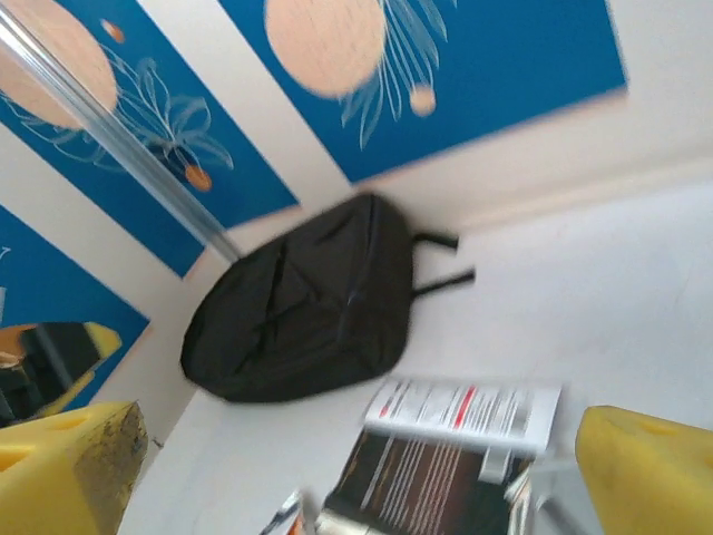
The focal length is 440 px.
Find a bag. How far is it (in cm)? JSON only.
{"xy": [305, 318], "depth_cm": 62.0}
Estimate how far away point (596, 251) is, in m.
0.53
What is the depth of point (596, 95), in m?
0.52
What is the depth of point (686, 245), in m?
0.47
